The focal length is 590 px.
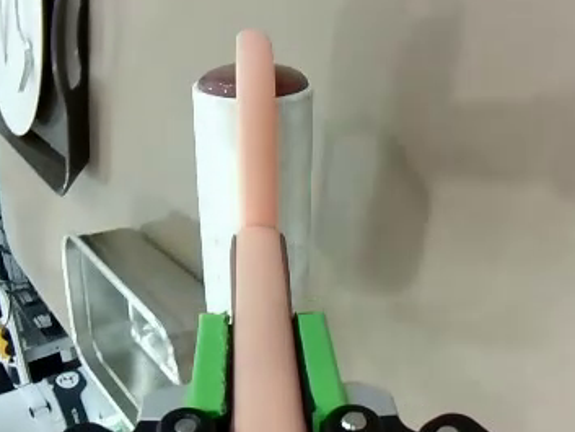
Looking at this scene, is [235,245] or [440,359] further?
[440,359]

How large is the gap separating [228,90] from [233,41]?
0.131 metres

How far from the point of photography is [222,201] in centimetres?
19.8

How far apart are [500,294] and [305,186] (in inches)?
3.34

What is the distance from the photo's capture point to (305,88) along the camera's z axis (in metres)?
0.197

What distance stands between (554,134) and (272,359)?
12.3cm

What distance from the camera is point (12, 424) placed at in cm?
76.9

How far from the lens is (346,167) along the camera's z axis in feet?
0.864

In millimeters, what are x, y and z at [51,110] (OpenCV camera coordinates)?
(-239, -107, 559)

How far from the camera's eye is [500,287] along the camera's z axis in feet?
0.698

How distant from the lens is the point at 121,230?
44.3 cm

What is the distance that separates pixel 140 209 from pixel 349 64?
0.245 meters

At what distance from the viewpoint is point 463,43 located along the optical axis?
203 millimetres

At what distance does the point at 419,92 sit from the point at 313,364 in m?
0.133

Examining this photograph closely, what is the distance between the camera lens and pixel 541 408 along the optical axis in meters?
0.206

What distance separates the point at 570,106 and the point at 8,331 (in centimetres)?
210.4

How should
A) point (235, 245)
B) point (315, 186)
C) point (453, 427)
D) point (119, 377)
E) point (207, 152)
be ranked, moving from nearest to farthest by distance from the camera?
point (453, 427) → point (235, 245) → point (207, 152) → point (315, 186) → point (119, 377)

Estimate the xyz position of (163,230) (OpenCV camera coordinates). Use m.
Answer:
(-0.089, 0.011, 0.419)

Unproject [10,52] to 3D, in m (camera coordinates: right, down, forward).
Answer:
(-0.328, -0.193, 0.630)

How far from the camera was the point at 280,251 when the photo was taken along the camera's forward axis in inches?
6.60

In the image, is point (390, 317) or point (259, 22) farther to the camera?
point (259, 22)

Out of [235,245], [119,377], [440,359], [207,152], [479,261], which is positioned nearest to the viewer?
[235,245]

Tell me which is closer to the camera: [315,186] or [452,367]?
[452,367]
